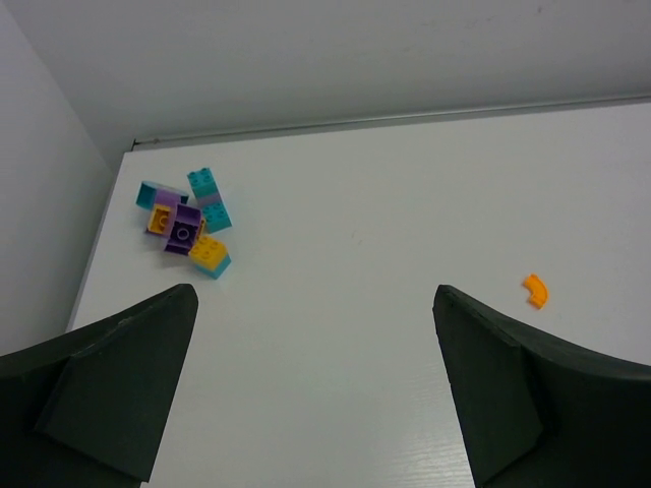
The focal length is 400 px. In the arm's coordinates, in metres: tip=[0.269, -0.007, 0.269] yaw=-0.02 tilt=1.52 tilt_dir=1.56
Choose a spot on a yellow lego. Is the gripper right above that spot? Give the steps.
Yellow lego: at (159, 219)
Going straight down, the gripper lands at: (332, 442)
Gap right in the image ≈ -0.213 m
Gap up in the image ≈ 0.246 m
Image right, in the arm's axes = (cos(yaw), sin(yaw)) = (cos(-0.02), sin(-0.02)) = (1.000, -0.020)
Image up, in the arm's axes = (-sin(yaw), cos(yaw)) = (0.020, 1.000)
Move = gap right · image right + gap up · image up = -0.213 · (1.000, -0.020) + 0.246 · (0.020, 1.000) = (-0.208, 0.250) m
New position = tip + move = (0.269, -0.007) + (-0.208, 0.250) = (0.061, 0.243) m
Distance to move = √((-0.208)² + 0.250²) = 0.325 m
Lined up (within 0.02 m)? 0.325 ≥ 0.02, so no
